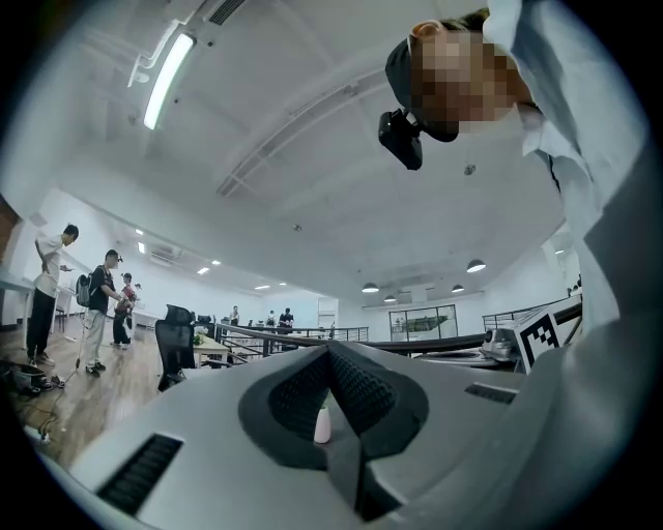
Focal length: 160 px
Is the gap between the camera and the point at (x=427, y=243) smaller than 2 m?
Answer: No.
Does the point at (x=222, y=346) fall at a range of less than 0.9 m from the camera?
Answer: No.
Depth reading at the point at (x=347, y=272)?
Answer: 6.51 m.
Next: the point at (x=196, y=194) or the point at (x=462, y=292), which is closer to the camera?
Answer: The point at (x=196, y=194).
